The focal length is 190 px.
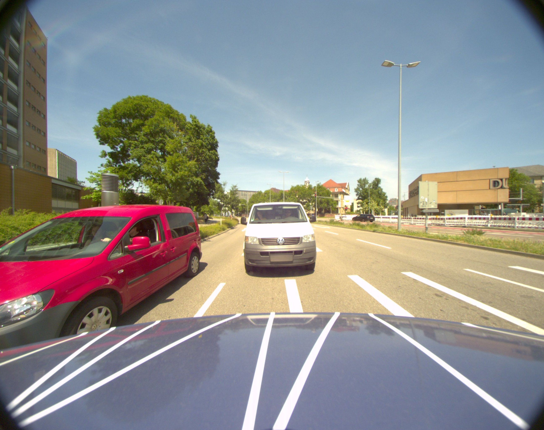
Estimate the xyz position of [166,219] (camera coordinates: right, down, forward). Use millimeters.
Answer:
(-2237, 46, 4002)

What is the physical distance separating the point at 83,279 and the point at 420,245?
11.7 metres

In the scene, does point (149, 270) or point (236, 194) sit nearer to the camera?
point (149, 270)

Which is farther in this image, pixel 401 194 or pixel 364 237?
pixel 401 194

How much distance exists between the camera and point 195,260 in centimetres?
505

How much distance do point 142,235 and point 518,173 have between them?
127m

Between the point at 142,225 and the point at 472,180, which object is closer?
the point at 142,225

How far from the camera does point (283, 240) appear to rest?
173 inches

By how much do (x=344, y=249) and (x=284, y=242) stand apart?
5245 millimetres

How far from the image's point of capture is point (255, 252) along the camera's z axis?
436 cm

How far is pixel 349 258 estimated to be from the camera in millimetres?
6999

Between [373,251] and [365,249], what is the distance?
1.23 feet

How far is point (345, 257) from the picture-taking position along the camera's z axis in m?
7.24

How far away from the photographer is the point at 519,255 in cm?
628

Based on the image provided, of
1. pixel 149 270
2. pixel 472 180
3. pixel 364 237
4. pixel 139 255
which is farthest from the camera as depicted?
pixel 472 180

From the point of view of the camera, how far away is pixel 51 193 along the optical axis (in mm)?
18115

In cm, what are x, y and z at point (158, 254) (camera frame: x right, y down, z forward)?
(-208, 68, 347)

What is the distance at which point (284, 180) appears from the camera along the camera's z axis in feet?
158

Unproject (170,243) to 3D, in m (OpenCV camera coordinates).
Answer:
(-2.07, 0.53, 3.86)

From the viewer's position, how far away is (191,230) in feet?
17.1

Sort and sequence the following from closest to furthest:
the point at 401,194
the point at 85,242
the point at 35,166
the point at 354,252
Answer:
the point at 85,242 → the point at 354,252 → the point at 401,194 → the point at 35,166

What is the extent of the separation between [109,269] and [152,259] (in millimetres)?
806

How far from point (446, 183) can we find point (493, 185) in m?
4.97
